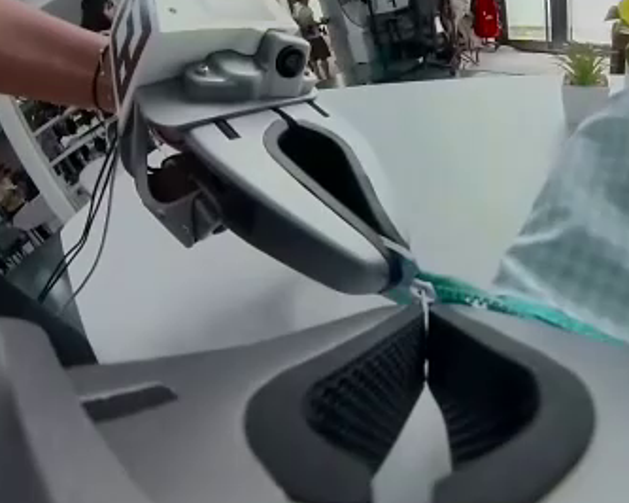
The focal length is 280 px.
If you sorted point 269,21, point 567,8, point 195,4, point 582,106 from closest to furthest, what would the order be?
point 195,4 → point 269,21 → point 582,106 → point 567,8

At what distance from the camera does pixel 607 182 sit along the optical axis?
95 mm

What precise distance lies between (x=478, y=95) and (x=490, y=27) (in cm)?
301.1

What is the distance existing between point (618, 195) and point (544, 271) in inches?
2.35

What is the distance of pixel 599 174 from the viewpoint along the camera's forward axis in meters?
0.099

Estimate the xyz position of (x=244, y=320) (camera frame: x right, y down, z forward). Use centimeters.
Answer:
(-5.2, 5.1, 22.7)

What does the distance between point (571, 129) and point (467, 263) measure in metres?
0.201

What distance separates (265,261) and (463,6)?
11.185 feet

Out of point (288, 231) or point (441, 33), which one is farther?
point (441, 33)

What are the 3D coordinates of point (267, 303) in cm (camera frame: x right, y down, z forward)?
(-3.5, 3.8, 22.9)

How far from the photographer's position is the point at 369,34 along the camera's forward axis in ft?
11.021

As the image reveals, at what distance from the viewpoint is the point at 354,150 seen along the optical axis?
0.498ft

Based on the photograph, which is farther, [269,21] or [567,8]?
[567,8]

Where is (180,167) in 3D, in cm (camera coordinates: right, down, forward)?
(-7.2, -3.9, 15.1)

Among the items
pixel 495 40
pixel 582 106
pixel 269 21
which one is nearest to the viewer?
pixel 269 21

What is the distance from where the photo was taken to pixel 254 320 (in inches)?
8.77

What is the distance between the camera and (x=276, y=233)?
0.124 meters

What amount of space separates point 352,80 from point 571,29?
301.1 cm

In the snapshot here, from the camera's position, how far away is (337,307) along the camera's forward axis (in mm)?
197

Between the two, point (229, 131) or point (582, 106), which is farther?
point (582, 106)

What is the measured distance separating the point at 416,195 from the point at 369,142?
139 mm

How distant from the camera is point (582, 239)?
10.0 cm

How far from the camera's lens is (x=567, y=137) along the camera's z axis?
18.6 centimetres
